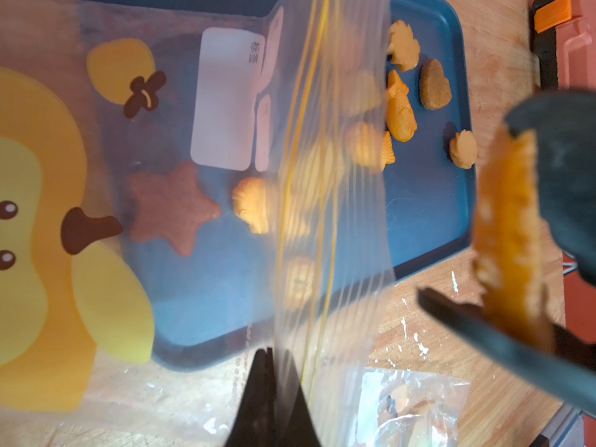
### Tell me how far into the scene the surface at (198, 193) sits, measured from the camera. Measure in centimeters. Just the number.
15.7

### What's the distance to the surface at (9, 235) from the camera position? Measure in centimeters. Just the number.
11.7

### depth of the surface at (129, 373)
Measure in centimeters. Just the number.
14.8

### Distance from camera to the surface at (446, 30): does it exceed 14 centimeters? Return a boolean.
True

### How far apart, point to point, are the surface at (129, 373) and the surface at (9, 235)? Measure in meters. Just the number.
0.094

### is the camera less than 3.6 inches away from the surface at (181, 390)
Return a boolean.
False

